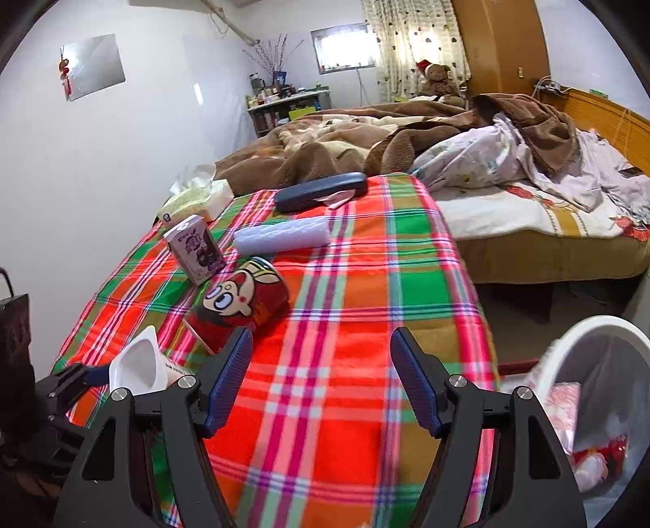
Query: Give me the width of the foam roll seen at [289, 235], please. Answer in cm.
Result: 3.2 centimeters
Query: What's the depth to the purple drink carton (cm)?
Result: 25.9 centimeters
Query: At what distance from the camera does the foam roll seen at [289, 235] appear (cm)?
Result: 26.7 centimeters
